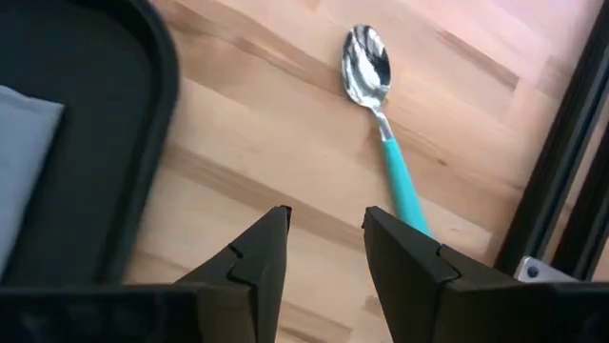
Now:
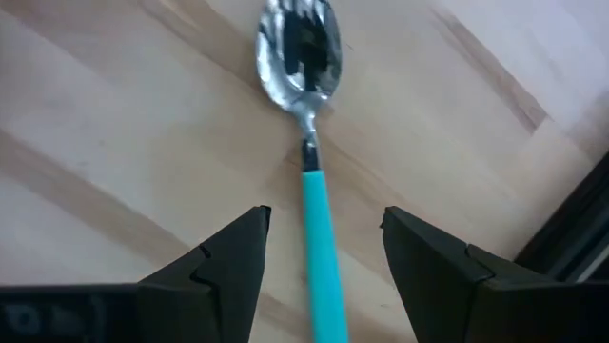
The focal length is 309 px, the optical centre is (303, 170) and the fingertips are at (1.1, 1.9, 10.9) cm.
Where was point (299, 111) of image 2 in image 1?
[371, 105]
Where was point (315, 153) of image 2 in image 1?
[387, 129]
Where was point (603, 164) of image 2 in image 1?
[566, 101]
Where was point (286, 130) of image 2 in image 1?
[365, 118]
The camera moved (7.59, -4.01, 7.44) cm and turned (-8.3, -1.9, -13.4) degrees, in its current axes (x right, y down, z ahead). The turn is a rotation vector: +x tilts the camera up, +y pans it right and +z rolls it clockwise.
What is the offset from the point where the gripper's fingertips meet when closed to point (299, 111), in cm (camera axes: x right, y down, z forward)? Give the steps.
Match in image 1: (371, 105)
Lens distortion: small
Without the rotation = (371, 105) rotated by (8.3, 1.9, 13.4) degrees = (404, 76)
Shift in x = 404 − 299 = 105 px
Pixels from centre = 404 − 303 = 101 px
Depth = (focal length × move right − pixels from centre × move ahead) ÷ shift = (309 × 7.59 − 101 × 7.44) ÷ 105 = (2345.31 − 751.44) ÷ 105 = 1593.87 ÷ 105 = 15.2 cm
Right of the camera = (x − centre x) × depth ÷ focal length = (299 − 303) × 15.2 ÷ 309 = -0.2 cm
Down from the camera = (y − centre y) × depth ÷ focal length = (111 − 170) × 15.2 ÷ 309 = -2.9 cm
Offset = (right, down, depth) − fingertips = (-0.2, -2.9, 15.2) − (1.1, 1.9, 10.9) = (-1.3, -4.8, 4.3) cm
Between the fingers? no
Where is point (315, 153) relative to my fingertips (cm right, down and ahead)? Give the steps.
Match in image 1: (387, 129)
Lens distortion: small
Without the rotation = (387, 129) rotated by (8.3, 1.9, 13.4) degrees = (413, 105)
Shift in x = 413 − 315 = 98 px
Pixels from centre = 413 − 303 = 110 px
Depth = (focal length × move right − pixels from centre × move ahead) ÷ shift = (309 × 7.59 − 110 × 7.44) ÷ 98 = (2345.31 − 818.4) ÷ 98 = 1526.91 ÷ 98 = 15.6 cm
Right of the camera = (x − centre x) × depth ÷ focal length = (315 − 303) × 15.6 ÷ 309 = 0.6 cm
Down from the camera = (y − centre y) × depth ÷ focal length = (153 − 170) × 15.6 ÷ 309 = -0.9 cm
Offset = (right, down, depth) − fingertips = (0.6, -0.9, 15.6) − (1.1, 1.9, 10.9) = (-0.5, -2.8, 4.7) cm
Between the fingers? no
